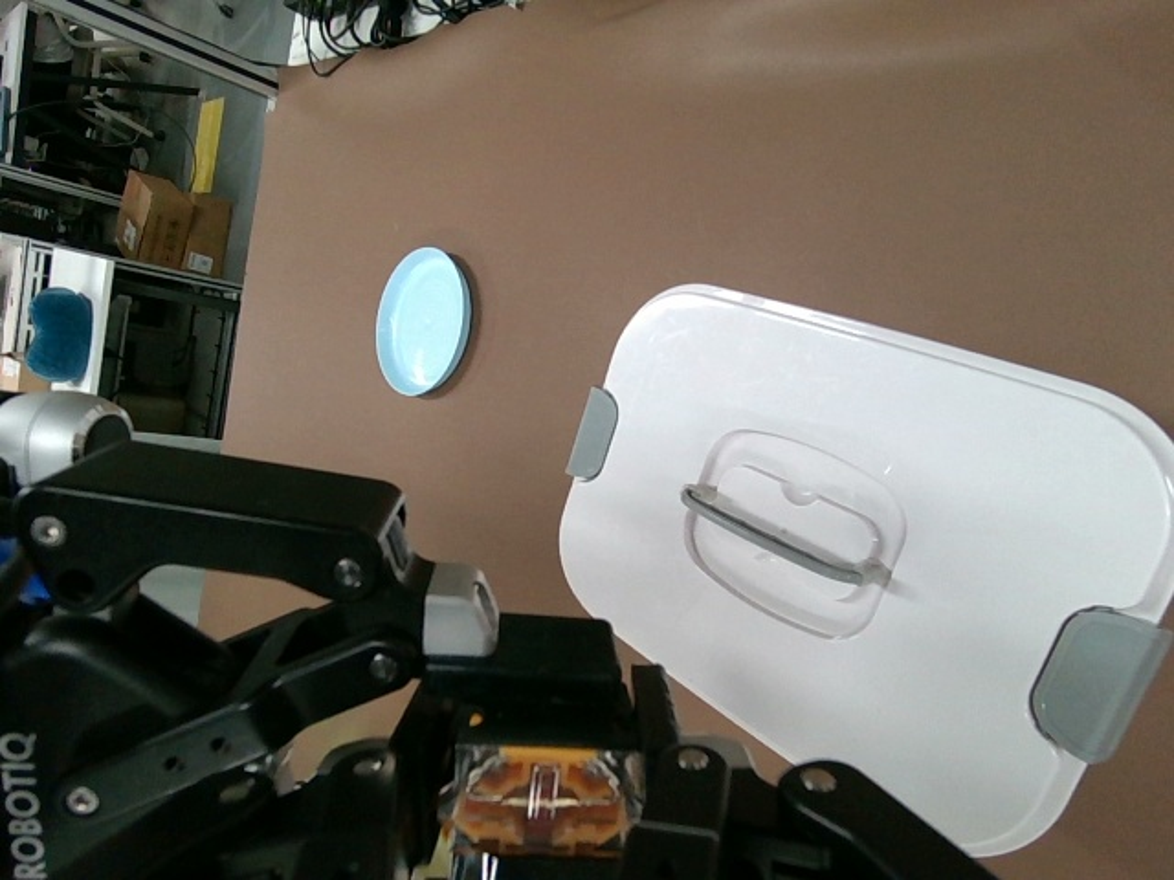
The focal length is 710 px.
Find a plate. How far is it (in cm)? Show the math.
Position in the image: (426, 307)
Edge pixels: (423, 248), (423, 393)
Size in pixels = 393 − 248 = 145 px
Physical size ≈ 18.4 cm
Depth = focal length × physical size ÷ size in pixels = 710 × 18.4 ÷ 145 = 90.1 cm
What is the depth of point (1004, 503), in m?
0.330
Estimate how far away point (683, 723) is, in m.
0.596
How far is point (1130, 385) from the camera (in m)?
0.425
